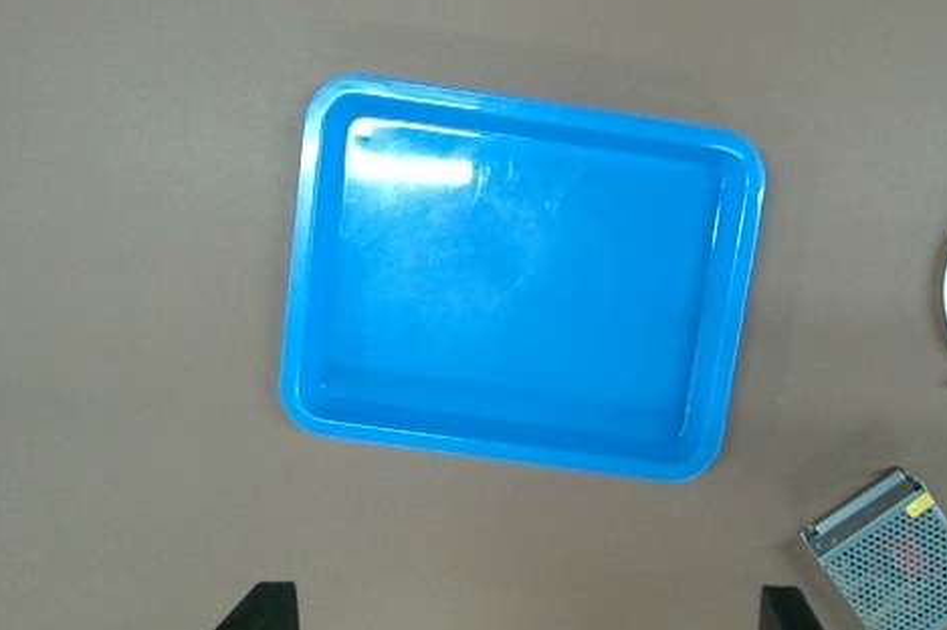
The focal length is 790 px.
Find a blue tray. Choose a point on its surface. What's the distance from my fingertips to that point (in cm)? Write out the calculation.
Where the fingertips would meet: at (528, 627), depth ≈ 16.4 cm
Blue tray: at (519, 281), depth ≈ 60.0 cm
Ahead = object depth − fingertip depth = 60.0 − 16.4 = 43.6 cm
Right of the fingertips ≈ -3.4 cm
Down from the fingertips ≈ -10.1 cm
Distance = √(ahead² + right² + down²) = √(43.6² + (-3.4)² + (-10.1)²) = 44.9 cm
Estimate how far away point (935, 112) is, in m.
0.596
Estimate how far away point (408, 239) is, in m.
0.592
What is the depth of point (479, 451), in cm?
58.8
